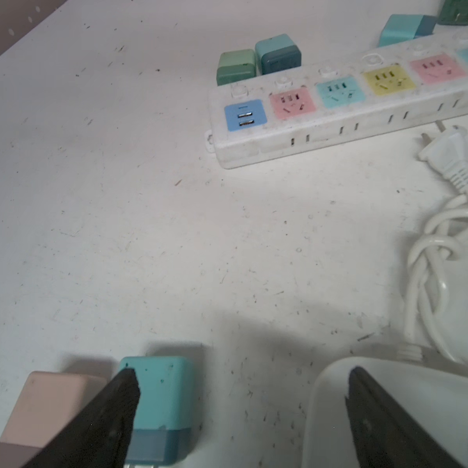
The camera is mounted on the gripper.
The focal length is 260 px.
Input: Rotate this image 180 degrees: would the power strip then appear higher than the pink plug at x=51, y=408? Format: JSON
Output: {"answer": "no"}
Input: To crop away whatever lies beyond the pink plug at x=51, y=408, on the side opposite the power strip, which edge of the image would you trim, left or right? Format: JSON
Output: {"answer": "left"}
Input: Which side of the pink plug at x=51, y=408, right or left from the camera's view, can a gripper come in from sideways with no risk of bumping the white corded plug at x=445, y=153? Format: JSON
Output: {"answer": "left"}
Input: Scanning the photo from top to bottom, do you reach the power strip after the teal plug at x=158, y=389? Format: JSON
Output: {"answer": "no"}
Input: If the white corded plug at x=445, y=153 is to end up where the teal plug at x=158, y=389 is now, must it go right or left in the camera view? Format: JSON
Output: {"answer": "left"}
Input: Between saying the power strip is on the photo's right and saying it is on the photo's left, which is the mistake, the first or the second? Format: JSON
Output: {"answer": "the second"}
